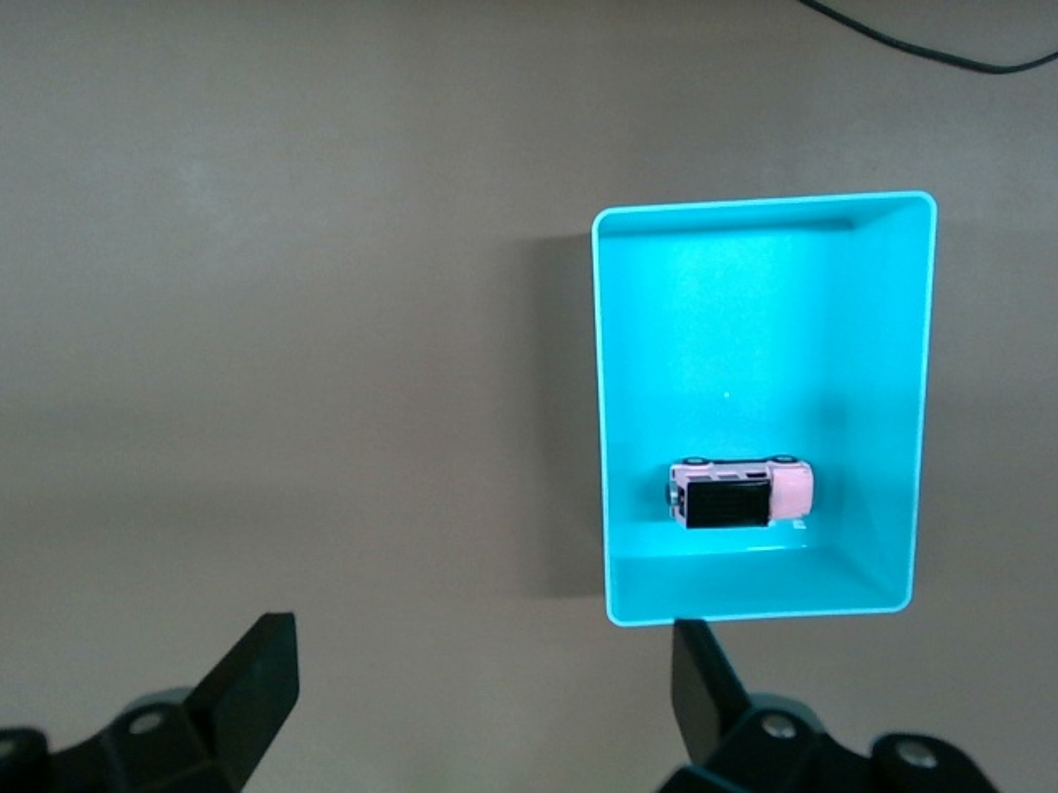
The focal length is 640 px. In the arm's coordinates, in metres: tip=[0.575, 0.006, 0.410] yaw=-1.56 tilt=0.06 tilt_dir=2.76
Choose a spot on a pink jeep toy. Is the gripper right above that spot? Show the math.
Pink jeep toy: at (711, 494)
Spot straight below the gripper: (526, 388)
Gap right in the picture: about 0.154 m
Gap up in the picture: about -0.083 m
Picture right, in the arm's axes = (cos(yaw), sin(yaw)) = (cos(-1.56), sin(-1.56)) = (0.011, -1.000)
Picture up, in the arm's axes = (-sin(yaw), cos(yaw)) = (1.000, 0.011)
Move = gap right * picture right + gap up * picture up = 0.154 * (0.011, -1.000) + (-0.083) * (1.000, 0.011) = (-0.081, -0.155) m
New position = tip + move = (0.575, 0.006) + (-0.081, -0.155) = (0.494, -0.149) m
Length of the move = sqrt((-0.081)^2 + (-0.155)^2) = 0.175 m
Lined up (within 0.02 m)? 0.175 >= 0.02, so no
